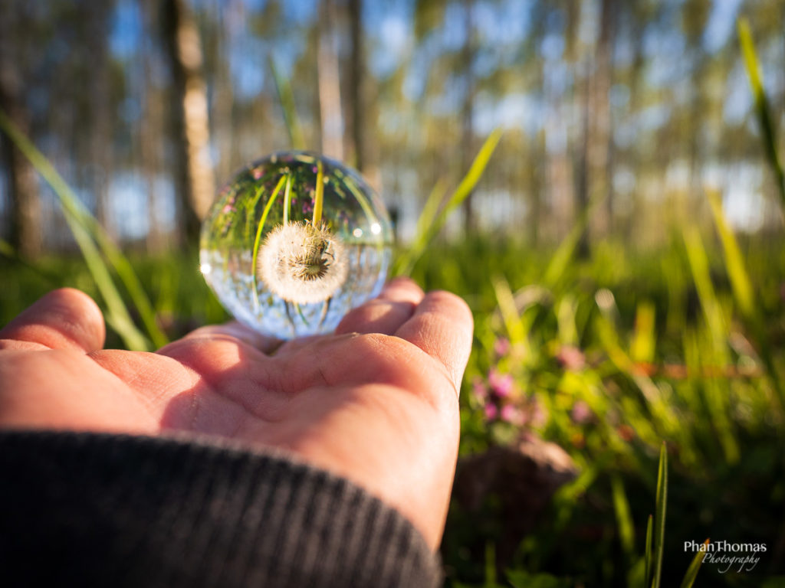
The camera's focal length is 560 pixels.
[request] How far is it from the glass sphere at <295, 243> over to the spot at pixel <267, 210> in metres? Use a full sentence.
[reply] The real-world distance between the glass sphere at <295, 243> and the spot at pixel <267, 210> is approximately 0.013 meters.
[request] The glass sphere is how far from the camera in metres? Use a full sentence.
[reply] The glass sphere is at a depth of 0.164 meters.
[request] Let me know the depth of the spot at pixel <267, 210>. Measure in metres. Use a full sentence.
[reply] The camera sees the spot at pixel <267, 210> at a depth of 0.165 meters.
